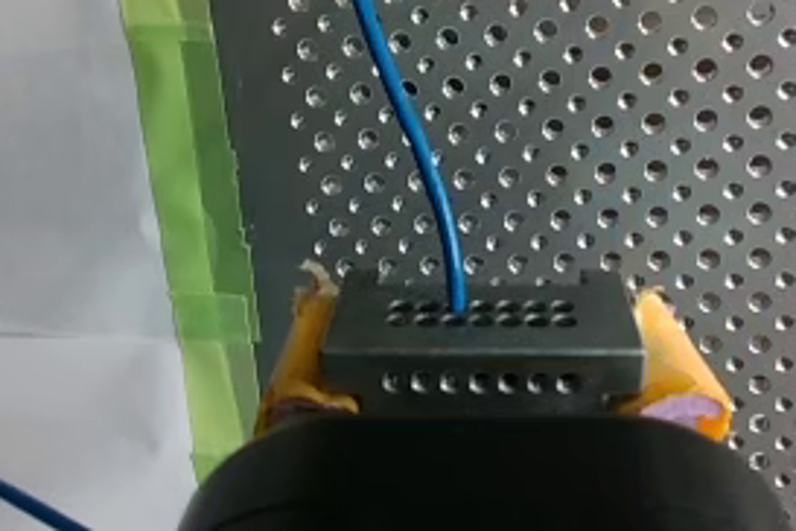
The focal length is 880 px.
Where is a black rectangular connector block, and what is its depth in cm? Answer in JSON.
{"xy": [537, 354], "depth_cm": 10.6}
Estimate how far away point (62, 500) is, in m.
0.493
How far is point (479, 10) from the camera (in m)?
0.348
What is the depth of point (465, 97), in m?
0.362
